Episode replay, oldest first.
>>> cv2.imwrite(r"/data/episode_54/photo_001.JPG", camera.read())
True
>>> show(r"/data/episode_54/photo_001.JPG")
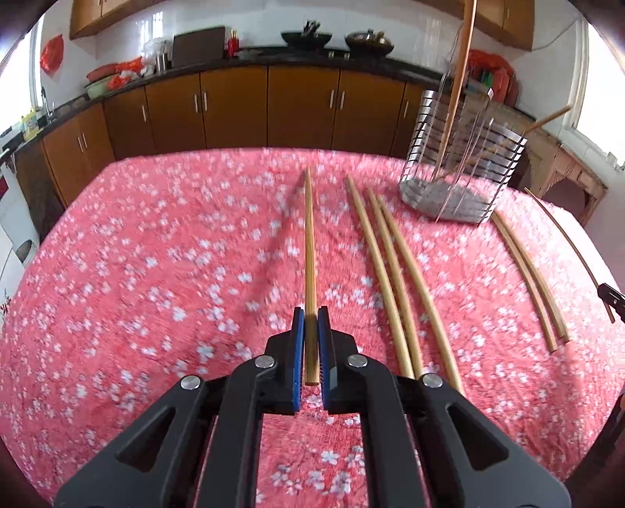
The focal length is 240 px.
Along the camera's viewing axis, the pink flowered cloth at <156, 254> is 7 in out.
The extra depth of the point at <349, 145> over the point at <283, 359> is 49 in.
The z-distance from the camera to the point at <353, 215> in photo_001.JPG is 9 in.
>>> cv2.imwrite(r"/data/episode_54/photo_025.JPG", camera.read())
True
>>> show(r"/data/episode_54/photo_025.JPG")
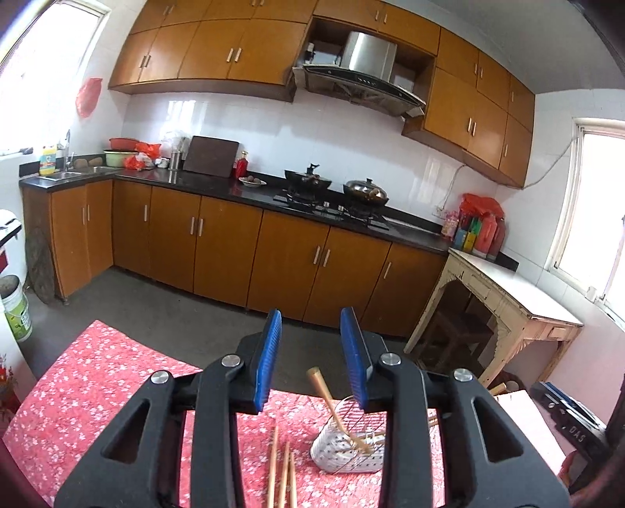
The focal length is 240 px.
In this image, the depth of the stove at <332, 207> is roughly 58 in.
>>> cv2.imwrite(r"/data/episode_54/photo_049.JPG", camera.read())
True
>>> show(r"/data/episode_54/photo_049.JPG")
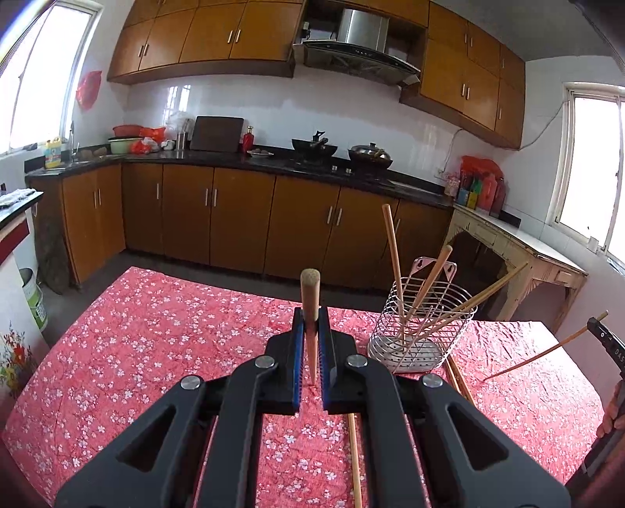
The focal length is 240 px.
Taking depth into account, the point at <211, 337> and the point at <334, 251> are 48 in apart.
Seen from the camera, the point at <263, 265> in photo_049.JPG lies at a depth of 61 in.
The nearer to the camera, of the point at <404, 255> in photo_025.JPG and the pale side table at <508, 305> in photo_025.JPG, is the pale side table at <508, 305> in photo_025.JPG.
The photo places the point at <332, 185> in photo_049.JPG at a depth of 52 in.
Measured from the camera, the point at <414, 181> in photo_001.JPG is 11 in away.
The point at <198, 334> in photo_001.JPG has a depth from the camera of 6 in.
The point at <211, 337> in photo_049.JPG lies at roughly 13 in from the camera.
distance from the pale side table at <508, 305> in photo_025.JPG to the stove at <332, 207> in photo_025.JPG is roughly 44 in
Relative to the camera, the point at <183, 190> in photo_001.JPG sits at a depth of 10 in.
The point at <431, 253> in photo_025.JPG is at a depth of 53 in.
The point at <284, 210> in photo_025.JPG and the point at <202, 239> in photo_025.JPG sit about 21 in from each other.
